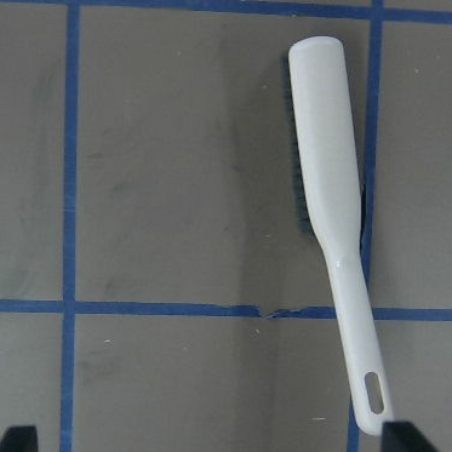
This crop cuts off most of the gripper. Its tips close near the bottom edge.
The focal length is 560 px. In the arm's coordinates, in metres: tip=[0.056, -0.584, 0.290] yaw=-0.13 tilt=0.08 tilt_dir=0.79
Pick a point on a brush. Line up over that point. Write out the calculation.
Brush: at (316, 57)
Where the gripper would land: (163, 296)
Offset right in the image ≈ 0.106 m
Offset up in the image ≈ 0.172 m
Image right, in the arm's axes = (cos(yaw), sin(yaw)) = (cos(-0.13), sin(-0.13)) = (0.992, -0.130)
Image up, in the arm's axes = (-sin(yaw), cos(yaw)) = (0.130, 0.992)
Move = offset right × image right + offset up × image up = 0.106 × (0.992, -0.130) + 0.172 × (0.130, 0.992) = (0.128, 0.157) m
Target = tip + move = (0.056, -0.584) + (0.128, 0.157) = (0.184, -0.427) m
Length of the move = √(0.128² + 0.157²) = 0.203 m
Lined up before the move (within 0.02 m)? 0.203 ≥ 0.02, so no
